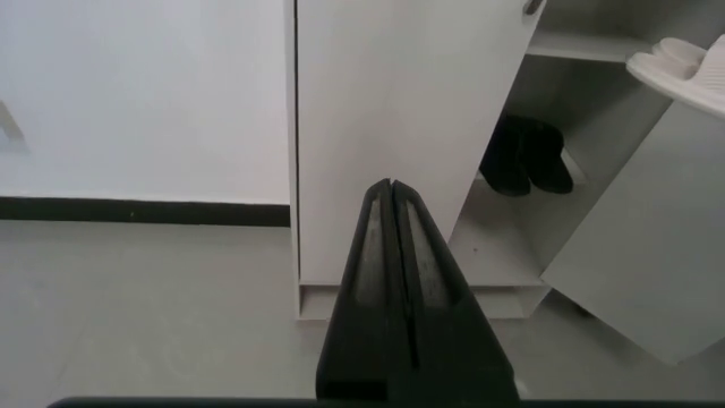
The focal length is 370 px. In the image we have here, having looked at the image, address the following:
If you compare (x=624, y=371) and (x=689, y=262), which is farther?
(x=624, y=371)

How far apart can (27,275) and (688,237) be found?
114.7 centimetres

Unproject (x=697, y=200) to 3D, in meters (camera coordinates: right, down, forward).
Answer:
(0.444, -0.011, 0.478)

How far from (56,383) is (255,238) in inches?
16.52

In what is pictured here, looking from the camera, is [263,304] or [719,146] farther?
[263,304]

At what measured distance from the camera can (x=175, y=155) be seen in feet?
2.449

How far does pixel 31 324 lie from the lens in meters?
0.674

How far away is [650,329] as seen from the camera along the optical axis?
598 millimetres

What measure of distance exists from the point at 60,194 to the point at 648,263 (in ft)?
3.651

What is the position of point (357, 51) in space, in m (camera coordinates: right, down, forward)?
(-0.002, -0.151, 0.357)

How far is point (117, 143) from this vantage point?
0.721 metres

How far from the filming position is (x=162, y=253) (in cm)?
80.0

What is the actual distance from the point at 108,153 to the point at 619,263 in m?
0.947

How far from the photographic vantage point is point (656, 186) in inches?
19.80

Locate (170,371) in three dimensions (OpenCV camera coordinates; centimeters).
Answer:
(-32.8, 28.3, 64.0)

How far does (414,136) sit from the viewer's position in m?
0.436

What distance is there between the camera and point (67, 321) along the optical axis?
2.246 feet

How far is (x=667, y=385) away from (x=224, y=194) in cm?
98.6

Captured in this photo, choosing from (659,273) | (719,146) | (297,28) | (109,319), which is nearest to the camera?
(297,28)

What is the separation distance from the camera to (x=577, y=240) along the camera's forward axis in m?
0.613

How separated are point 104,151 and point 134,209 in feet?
0.482

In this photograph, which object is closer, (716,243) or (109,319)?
(716,243)

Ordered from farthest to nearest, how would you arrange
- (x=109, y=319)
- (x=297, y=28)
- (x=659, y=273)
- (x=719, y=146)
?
1. (x=109, y=319)
2. (x=659, y=273)
3. (x=719, y=146)
4. (x=297, y=28)
